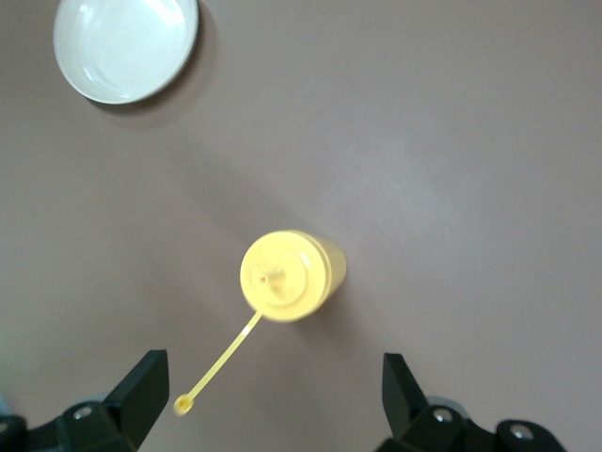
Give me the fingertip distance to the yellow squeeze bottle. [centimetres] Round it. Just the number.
8
